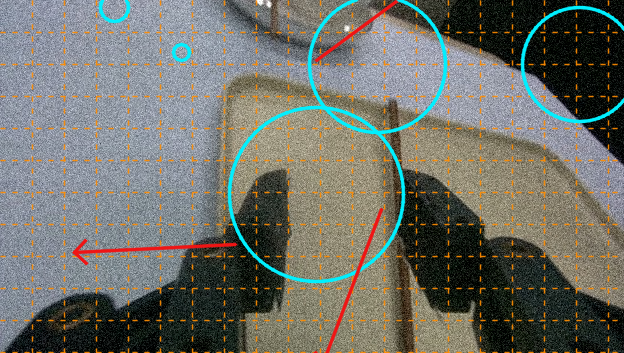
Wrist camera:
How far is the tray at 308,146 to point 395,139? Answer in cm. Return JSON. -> {"estimate_cm": 8.5}
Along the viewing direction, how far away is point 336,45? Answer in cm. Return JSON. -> {"estimate_cm": 32.7}
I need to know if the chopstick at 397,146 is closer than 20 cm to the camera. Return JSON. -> {"estimate": false}
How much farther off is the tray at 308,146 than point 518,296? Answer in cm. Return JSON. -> {"estimate_cm": 17.4}
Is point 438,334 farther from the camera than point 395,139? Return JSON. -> {"estimate": false}
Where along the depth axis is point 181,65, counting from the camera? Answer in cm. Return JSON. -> {"estimate_cm": 23.8}
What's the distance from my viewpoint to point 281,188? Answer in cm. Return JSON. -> {"estimate_cm": 9.5}
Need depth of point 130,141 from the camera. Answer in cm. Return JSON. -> {"estimate_cm": 18.1}
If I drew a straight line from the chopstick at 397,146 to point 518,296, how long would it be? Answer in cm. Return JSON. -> {"estimate_cm": 21.8}
